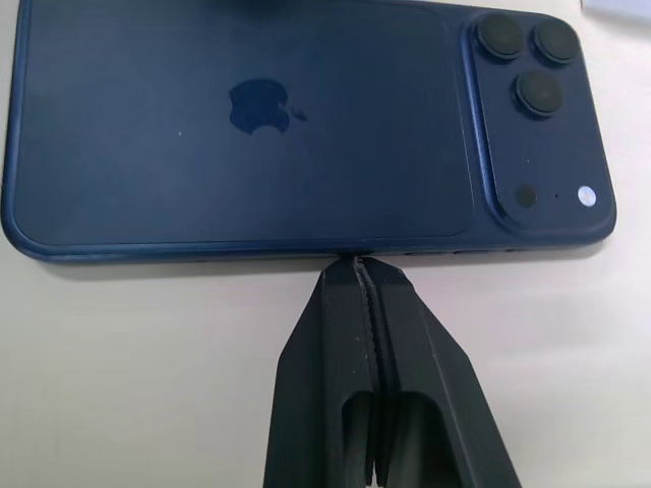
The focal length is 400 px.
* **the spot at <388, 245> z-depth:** 9.5 cm
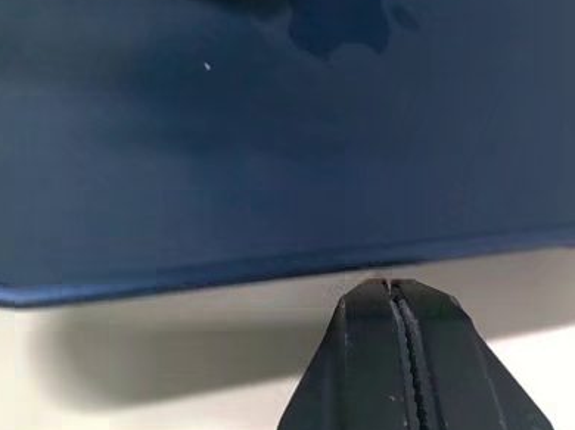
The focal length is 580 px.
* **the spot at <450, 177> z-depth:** 9.7 cm
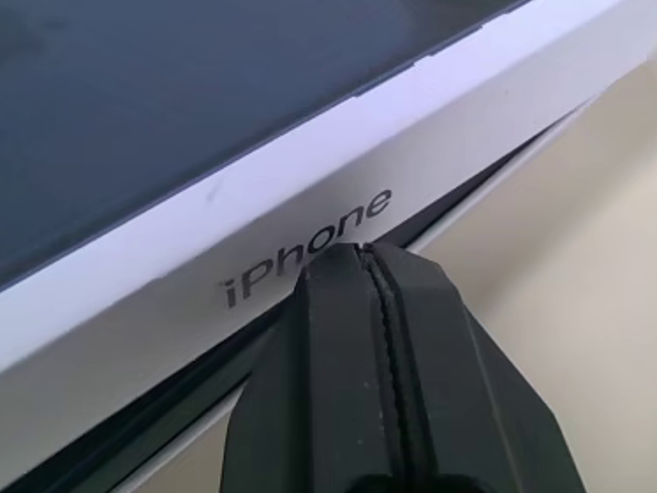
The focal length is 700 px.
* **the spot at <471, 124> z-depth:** 10.3 cm
